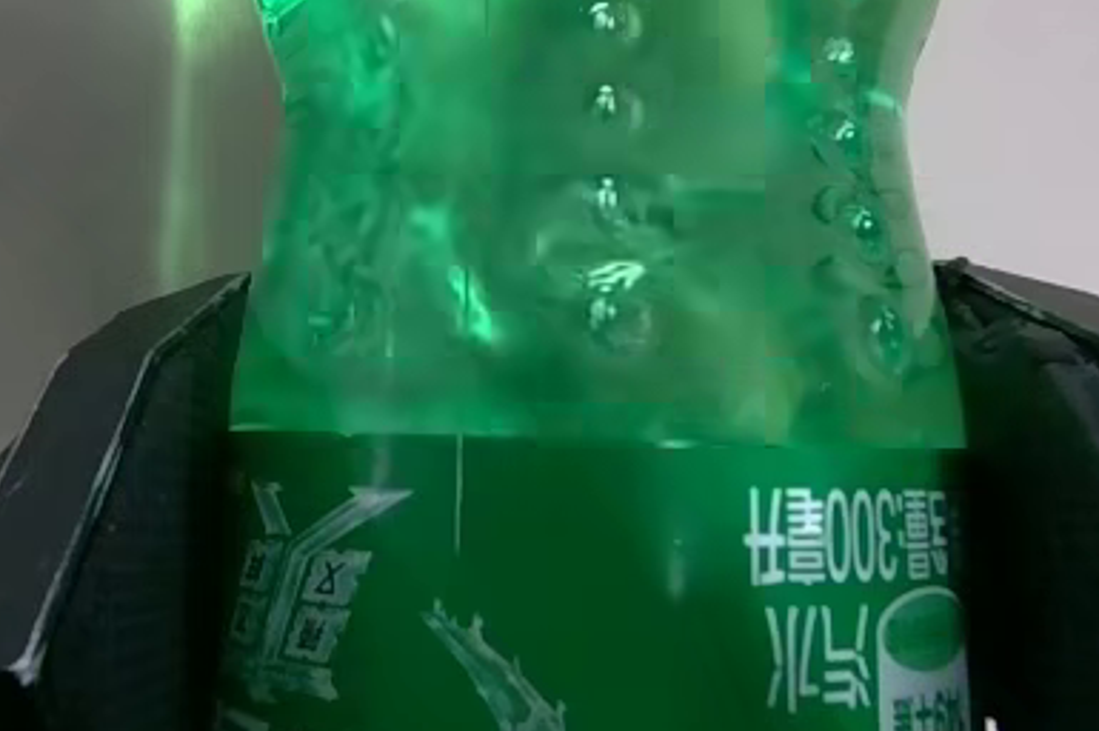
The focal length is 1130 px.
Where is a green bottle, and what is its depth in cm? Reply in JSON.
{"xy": [600, 626], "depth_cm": 6.6}
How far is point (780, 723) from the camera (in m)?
0.07
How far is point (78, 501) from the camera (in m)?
0.06
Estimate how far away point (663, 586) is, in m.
0.07
